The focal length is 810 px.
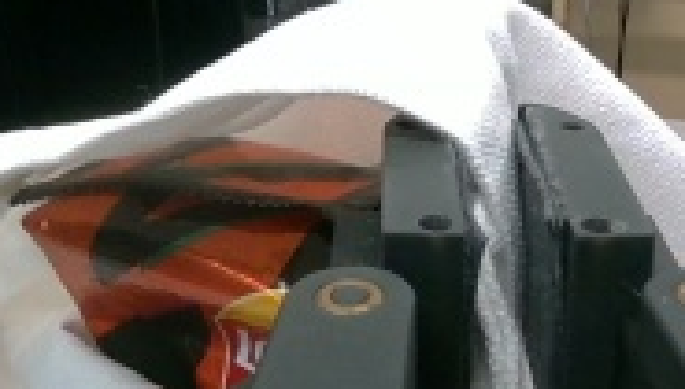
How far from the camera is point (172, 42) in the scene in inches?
61.15

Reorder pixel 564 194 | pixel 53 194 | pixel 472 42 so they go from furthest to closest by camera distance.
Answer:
1. pixel 53 194
2. pixel 472 42
3. pixel 564 194

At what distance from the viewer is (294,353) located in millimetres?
70

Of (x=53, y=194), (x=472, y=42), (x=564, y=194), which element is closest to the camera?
(x=564, y=194)

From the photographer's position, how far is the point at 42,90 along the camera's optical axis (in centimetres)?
161.7

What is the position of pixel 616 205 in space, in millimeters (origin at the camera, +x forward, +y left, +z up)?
(85, -30, -1)

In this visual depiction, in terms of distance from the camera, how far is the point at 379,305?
0.246ft

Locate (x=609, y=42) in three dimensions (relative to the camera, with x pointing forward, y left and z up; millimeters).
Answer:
(1479, -511, 290)

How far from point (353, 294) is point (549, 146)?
0.134 ft

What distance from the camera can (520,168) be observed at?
111mm

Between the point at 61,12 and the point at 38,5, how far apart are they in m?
0.05

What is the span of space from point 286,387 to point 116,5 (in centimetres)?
153.4

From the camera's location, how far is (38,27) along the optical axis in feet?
5.20

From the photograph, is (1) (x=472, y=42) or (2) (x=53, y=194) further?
(2) (x=53, y=194)

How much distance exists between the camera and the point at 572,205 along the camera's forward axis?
8.6cm

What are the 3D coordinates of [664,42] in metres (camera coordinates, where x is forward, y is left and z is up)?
(1.441, -0.606, 0.285)

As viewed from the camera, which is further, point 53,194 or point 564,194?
point 53,194

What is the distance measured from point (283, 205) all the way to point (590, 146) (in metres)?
0.07

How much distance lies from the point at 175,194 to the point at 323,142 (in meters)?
0.04

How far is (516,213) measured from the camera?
0.10 meters

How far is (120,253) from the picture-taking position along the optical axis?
17.6 centimetres
